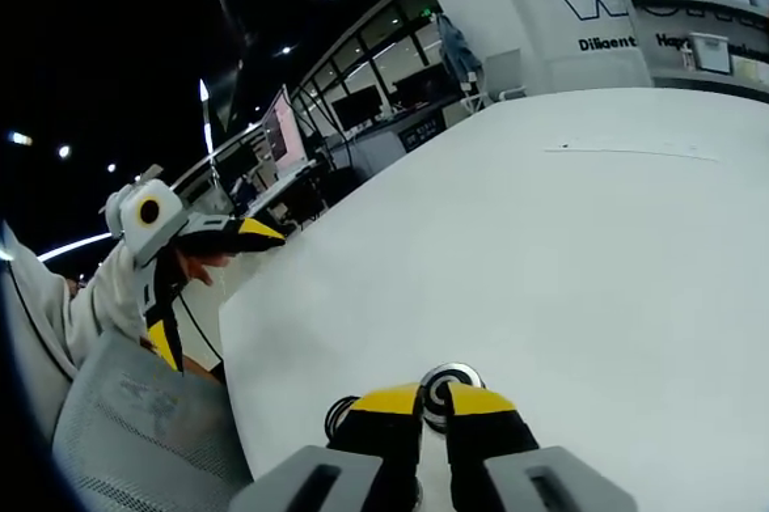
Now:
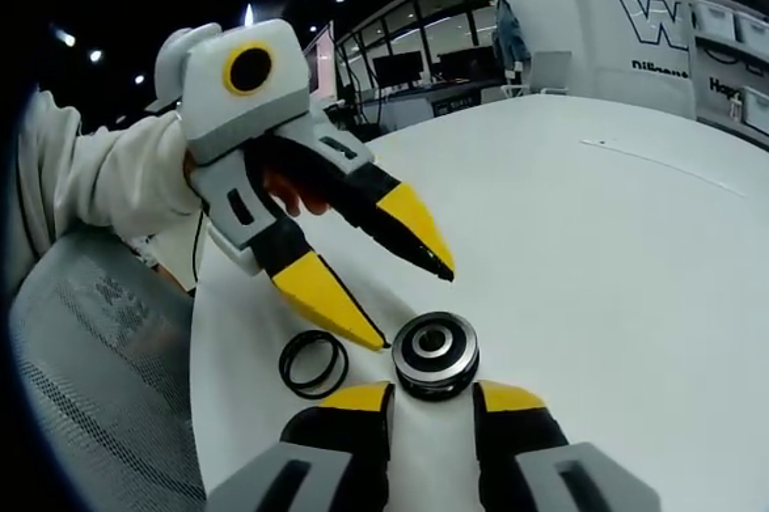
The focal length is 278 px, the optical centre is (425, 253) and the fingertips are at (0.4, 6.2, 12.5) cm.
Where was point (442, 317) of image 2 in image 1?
[448, 368]
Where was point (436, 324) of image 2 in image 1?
[446, 374]
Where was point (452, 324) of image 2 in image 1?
[455, 371]
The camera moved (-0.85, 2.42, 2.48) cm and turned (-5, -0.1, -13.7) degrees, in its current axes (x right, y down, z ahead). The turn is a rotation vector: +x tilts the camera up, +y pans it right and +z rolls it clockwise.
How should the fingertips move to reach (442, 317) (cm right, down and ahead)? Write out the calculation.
In image 1: (448, 368)
Lens distortion: too large to triangulate
Depth ≈ 13.6 cm
Right of the camera = (x - centre x) × depth / focal length = (442 - 425) × 13.6 / 278 = 0.8 cm
Down from the camera = (y - centre y) × depth / focal length = (317 - 253) × 13.6 / 278 = 3.1 cm
From the fingertips = (right, down, depth) - fingertips = (0.8, 3.1, 13.6) - (0.4, 6.2, 12.5) = (0.4, -3.1, 1.1) cm
Would closing now pinch that exact spot? no
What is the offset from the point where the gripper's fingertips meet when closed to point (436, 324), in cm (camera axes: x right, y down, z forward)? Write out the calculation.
In image 1: (446, 374)
Lens distortion: too large to triangulate
Depth ≈ 13.3 cm
Right of the camera = (x - centre x) × depth / focal length = (436 - 425) × 13.3 / 278 = 0.5 cm
Down from the camera = (y - centre y) × depth / focal length = (324 - 253) × 13.3 / 278 = 3.4 cm
From the fingertips = (right, down, depth) - fingertips = (0.5, 3.4, 13.3) - (0.4, 6.2, 12.5) = (0.1, -2.8, 0.8) cm
Would closing now pinch that exact spot? no
